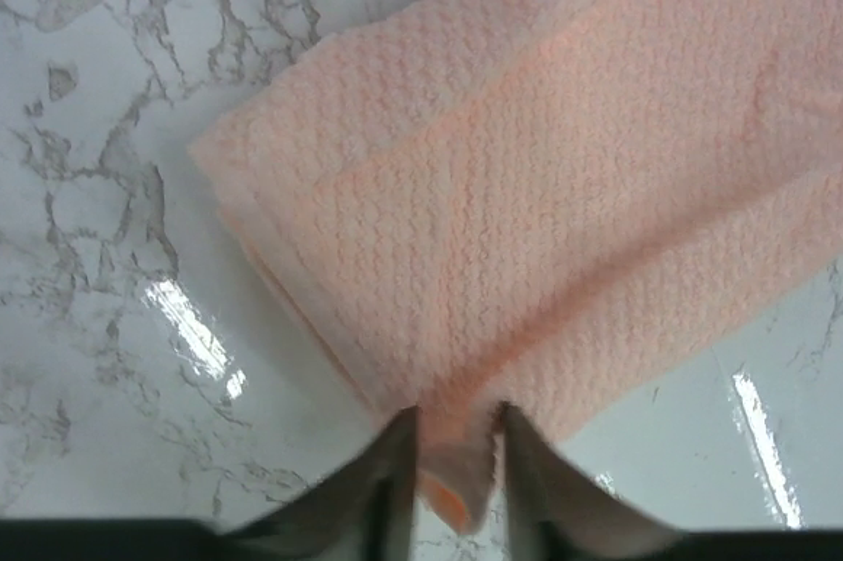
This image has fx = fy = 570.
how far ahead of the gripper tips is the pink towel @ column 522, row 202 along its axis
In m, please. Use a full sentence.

The approach-axis offset between the TCP and the pink towel @ column 522, row 202 is 0.05m.

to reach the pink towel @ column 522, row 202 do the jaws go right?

yes

